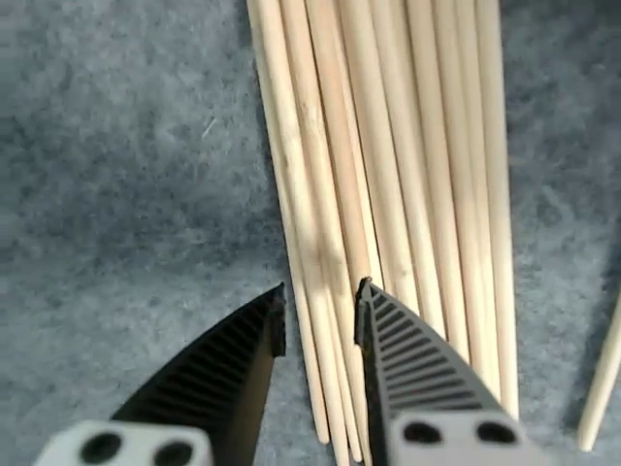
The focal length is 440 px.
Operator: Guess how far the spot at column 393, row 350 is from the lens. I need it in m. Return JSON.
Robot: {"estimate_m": 0.098}
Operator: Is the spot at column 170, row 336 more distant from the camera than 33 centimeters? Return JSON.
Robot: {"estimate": false}
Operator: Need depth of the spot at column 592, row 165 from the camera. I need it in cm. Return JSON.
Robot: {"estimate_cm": 12.4}
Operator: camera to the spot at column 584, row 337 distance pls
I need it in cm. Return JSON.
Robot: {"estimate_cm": 14.4}
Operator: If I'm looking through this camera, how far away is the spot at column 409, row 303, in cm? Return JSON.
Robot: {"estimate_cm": 14.0}
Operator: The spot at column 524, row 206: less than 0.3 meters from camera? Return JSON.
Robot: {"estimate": true}
